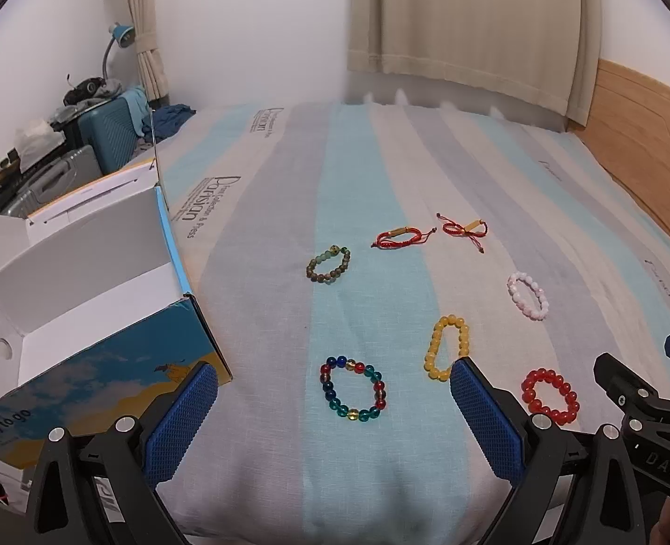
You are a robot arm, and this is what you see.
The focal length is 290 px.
Is it the spot at (530,244) or the spot at (232,205) that's closer to the camera? the spot at (530,244)
am i right that the spot at (462,137) is further from camera than the spot at (217,407)
True or false? true
Is the spot at (460,440) further away from the camera than the spot at (498,276)? True or false? false
